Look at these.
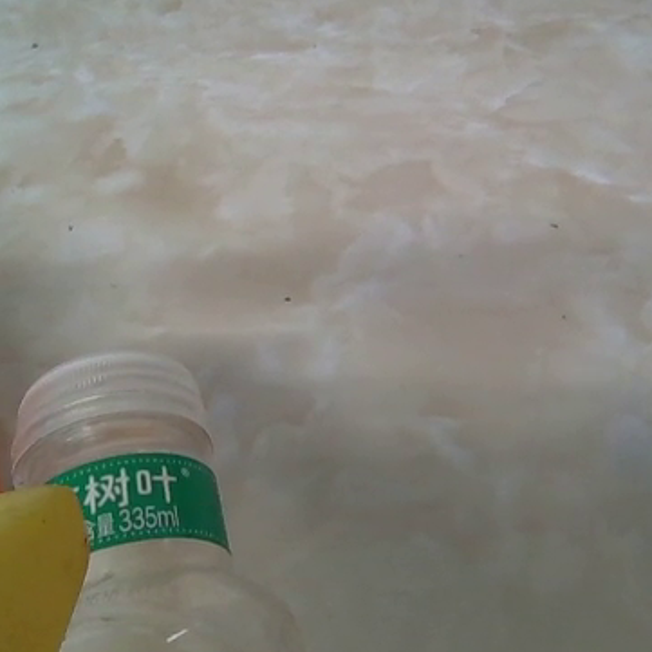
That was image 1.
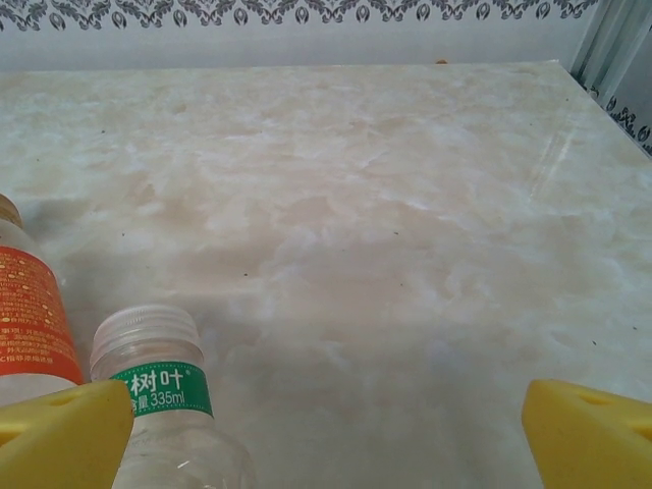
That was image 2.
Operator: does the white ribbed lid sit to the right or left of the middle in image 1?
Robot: left
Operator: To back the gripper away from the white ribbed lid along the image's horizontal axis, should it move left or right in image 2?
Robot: right
